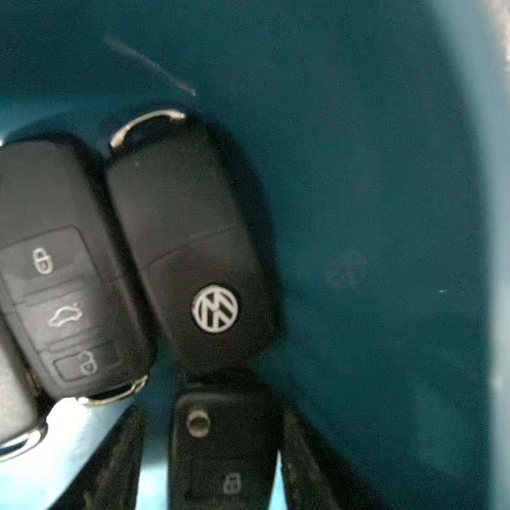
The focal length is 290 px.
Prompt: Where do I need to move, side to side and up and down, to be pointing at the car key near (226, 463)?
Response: right: 0.3 centimetres, then down: 0.2 centimetres

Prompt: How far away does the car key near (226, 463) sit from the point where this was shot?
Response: 8.5 centimetres

